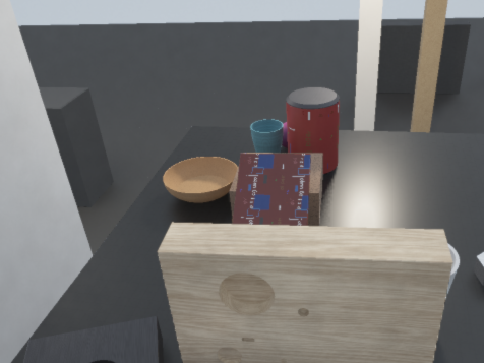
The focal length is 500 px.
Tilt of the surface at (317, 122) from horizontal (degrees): 90
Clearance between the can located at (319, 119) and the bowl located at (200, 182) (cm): 8
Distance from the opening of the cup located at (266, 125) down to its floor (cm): 5
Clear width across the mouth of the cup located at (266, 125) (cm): 5
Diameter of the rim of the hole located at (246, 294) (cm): 4
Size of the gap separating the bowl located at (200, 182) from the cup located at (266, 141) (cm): 6
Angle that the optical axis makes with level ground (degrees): 30
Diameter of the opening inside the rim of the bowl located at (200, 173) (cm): 10
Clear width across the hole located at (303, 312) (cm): 1
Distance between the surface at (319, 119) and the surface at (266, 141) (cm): 10
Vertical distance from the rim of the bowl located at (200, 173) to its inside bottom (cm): 2
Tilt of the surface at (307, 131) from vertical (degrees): 0
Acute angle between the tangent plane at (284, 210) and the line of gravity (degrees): 58
